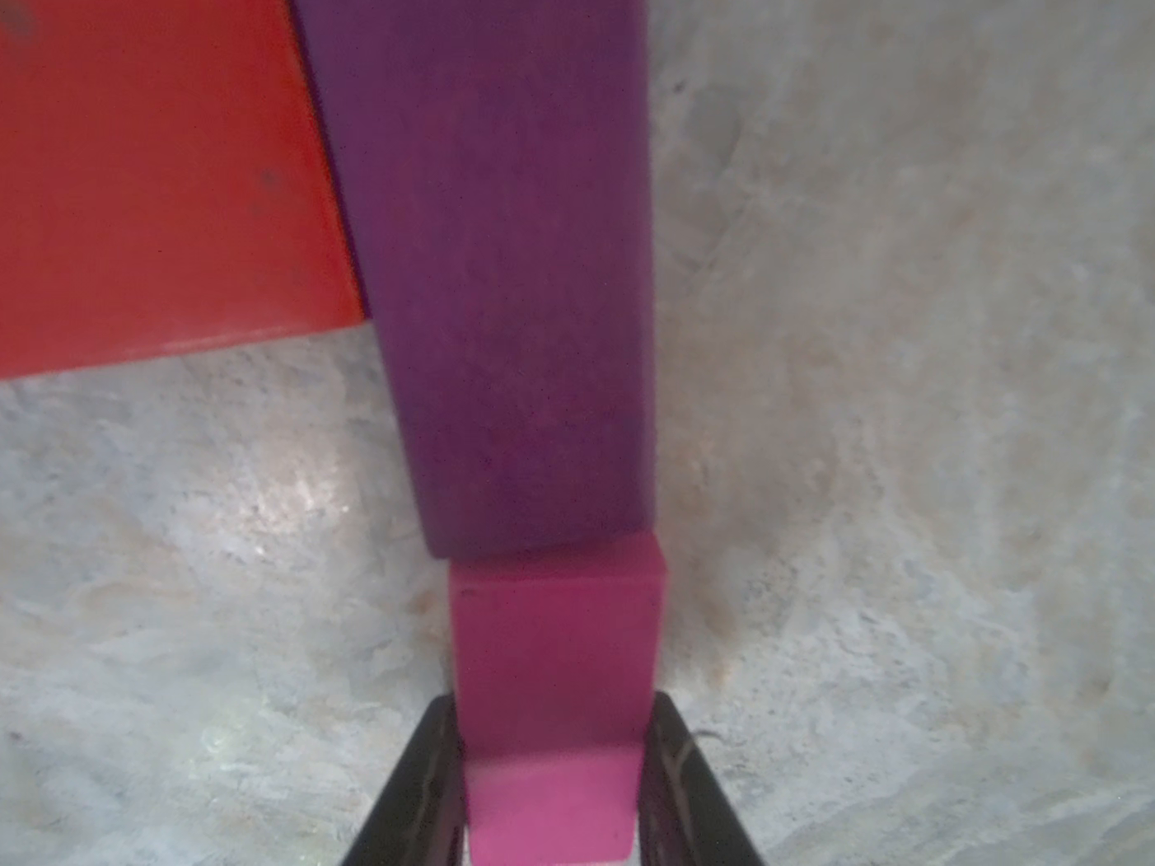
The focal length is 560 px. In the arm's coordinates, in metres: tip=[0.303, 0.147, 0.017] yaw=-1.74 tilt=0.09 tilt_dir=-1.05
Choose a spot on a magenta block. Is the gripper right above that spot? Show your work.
Magenta block: at (554, 648)
Going straight down, the gripper lands at: (552, 712)
Error right in the image: about 0.000 m
Error up in the image: about 0.025 m
Image right, in the arm's axes = (cos(yaw), sin(yaw)) = (cos(-1.74), sin(-1.74)) = (-0.168, -0.986)
Image up, in the arm's axes = (-sin(yaw), cos(yaw)) = (0.986, -0.168)
Move = error right * image right + error up * image up = 0.000 * (-0.168, -0.986) + 0.025 * (0.986, -0.168) = (0.025, -0.004) m
Target = tip + move = (0.303, 0.147) + (0.025, -0.004) = (0.328, 0.143) m
Distance to move = sqrt(0.025^2 + (-0.004)^2) = 0.025 m
Lined up (within 0.02 m)? 0.025 >= 0.02, so no
